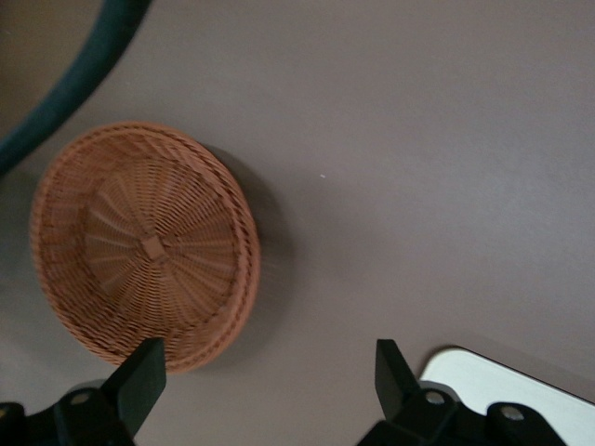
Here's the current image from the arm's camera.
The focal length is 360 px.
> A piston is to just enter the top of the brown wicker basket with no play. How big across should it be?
27.1 centimeters
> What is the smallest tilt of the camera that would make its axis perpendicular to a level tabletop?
15 deg
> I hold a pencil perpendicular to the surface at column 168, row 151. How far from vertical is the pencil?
59 deg
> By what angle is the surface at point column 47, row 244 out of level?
59 deg
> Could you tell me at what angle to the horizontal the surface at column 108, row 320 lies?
56 deg
